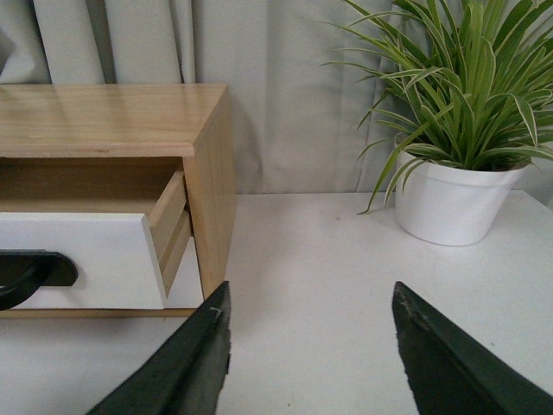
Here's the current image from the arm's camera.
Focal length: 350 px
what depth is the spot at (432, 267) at Its depth is about 0.463 m.
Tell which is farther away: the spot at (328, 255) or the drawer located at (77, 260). Farther: the spot at (328, 255)
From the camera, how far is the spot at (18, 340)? Approximately 0.365 m.
